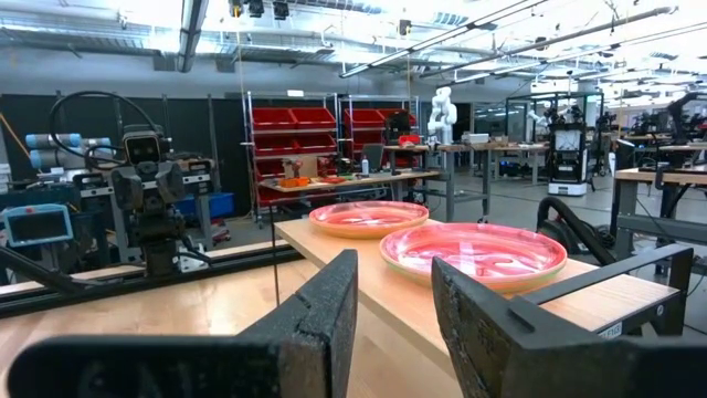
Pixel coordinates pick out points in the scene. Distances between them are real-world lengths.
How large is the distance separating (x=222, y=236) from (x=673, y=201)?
3745 millimetres

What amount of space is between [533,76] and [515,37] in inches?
33.72

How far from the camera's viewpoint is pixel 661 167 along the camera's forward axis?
6.831 ft

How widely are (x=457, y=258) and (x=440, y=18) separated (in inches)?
185.73

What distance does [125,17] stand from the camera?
12.426ft

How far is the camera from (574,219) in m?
1.83

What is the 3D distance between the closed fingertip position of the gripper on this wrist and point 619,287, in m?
0.22

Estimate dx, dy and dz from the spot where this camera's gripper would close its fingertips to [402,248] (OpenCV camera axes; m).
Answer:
(0.033, 0.025, 0.222)

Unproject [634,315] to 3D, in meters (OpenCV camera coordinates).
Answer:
(0.168, 0.069, 0.213)

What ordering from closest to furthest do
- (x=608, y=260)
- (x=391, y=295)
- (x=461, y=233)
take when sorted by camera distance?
(x=391, y=295)
(x=461, y=233)
(x=608, y=260)

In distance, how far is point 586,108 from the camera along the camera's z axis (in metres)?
5.14

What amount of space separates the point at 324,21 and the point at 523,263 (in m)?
4.81

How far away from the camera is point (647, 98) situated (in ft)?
16.52

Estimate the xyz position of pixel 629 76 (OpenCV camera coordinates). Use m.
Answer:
(3.923, -1.772, 5.056)

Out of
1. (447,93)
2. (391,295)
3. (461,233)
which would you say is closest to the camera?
(391,295)

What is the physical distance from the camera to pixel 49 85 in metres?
4.07

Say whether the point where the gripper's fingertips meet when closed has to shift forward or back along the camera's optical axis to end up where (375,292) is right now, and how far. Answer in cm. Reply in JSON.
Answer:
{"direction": "forward", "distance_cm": 16.0}

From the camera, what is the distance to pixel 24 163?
7.741 feet

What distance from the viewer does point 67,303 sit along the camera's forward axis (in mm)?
598

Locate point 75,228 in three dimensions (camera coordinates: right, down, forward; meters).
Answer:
(-1.769, 0.175, 2.234)

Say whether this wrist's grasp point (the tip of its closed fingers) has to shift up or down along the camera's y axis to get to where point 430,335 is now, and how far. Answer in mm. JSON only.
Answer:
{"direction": "down", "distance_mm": 61}

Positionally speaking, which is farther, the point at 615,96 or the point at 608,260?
the point at 615,96

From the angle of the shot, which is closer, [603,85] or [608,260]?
[608,260]

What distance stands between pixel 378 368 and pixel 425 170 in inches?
136.47

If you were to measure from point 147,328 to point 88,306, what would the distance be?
0.16m

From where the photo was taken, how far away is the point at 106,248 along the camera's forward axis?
8.073ft

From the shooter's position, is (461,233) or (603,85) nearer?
(461,233)
